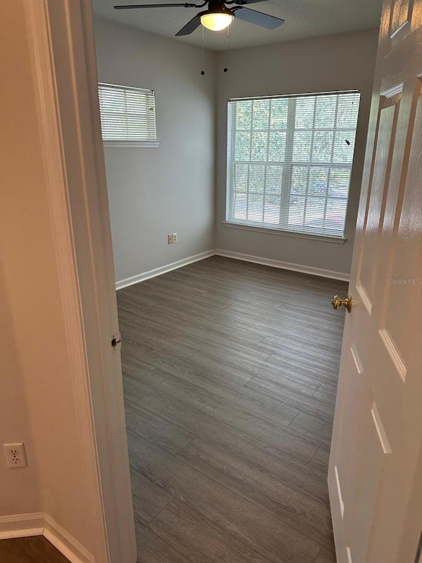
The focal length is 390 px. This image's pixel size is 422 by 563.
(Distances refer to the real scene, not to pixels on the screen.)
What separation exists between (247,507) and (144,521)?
45cm

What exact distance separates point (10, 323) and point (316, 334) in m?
2.53

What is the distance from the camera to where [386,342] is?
95 centimetres

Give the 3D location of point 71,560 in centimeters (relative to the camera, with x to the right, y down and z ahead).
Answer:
(-53, 106, 148)

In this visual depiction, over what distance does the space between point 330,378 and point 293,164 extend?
2796 millimetres

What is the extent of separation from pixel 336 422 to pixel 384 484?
756 millimetres

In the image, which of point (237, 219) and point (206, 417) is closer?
point (206, 417)

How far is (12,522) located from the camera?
5.16ft

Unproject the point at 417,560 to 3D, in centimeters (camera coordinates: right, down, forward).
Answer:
(36, 49, 68)

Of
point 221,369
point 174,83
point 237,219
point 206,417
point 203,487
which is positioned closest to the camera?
point 203,487

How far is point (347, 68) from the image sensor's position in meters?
3.95

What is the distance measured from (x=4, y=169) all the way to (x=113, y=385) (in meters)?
0.70

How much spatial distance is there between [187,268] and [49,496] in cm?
359

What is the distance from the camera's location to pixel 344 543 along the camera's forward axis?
1.33m

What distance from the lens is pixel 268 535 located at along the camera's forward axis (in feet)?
5.19

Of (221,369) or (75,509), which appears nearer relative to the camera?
(75,509)

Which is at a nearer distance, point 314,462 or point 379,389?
point 379,389

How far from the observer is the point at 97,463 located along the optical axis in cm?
123

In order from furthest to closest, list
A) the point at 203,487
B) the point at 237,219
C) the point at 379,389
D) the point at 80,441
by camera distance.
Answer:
the point at 237,219 → the point at 203,487 → the point at 80,441 → the point at 379,389

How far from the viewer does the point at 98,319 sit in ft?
3.62

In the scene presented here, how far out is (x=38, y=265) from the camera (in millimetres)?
1146

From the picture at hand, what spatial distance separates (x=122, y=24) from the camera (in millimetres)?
3629

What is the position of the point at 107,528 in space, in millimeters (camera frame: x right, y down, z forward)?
(-347, 830, 1308)
